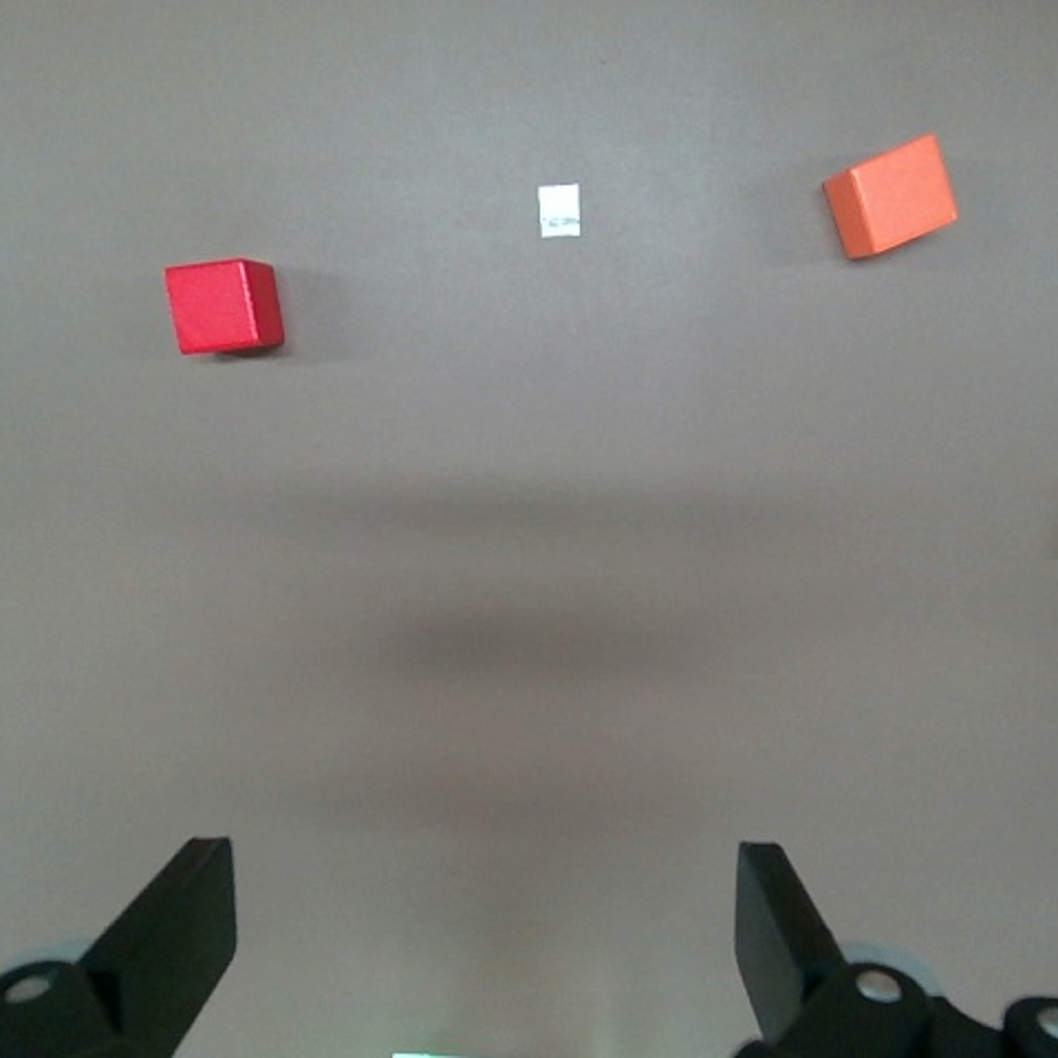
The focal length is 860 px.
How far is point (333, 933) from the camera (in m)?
0.654
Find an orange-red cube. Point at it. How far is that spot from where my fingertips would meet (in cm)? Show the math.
Where the fingertips would meet: at (488, 861), depth ≈ 16.4 cm
Orange-red cube: at (889, 197), depth ≈ 47.4 cm
Forward = object depth − fingertip depth = 47.4 − 16.4 = 31.0 cm
Right of the fingertips ≈ 20.4 cm
Down from the fingertips ≈ -25.3 cm
Total distance = √(forward² + right² + down²) = √(31.0² + 20.4² + (-25.3)²) = 44.9 cm
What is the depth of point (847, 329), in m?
0.532
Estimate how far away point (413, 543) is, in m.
0.571
